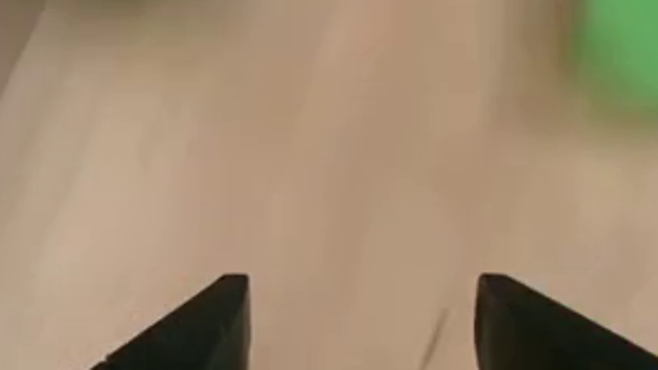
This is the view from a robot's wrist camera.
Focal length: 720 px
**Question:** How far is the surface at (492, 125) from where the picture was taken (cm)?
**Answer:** 40.3

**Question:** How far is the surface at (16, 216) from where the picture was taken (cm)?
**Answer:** 33.0

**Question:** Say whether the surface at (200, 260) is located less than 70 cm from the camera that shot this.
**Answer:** Yes

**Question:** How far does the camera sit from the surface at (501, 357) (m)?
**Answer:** 0.081

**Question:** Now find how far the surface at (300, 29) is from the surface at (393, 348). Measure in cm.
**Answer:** 17.5

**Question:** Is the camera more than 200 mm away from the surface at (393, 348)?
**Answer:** Yes

